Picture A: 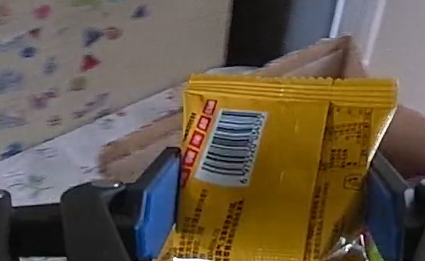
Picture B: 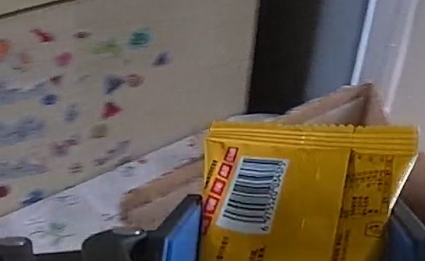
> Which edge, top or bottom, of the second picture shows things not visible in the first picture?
top
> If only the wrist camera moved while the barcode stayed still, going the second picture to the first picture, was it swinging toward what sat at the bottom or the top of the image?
the bottom
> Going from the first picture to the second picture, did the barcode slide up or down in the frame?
down
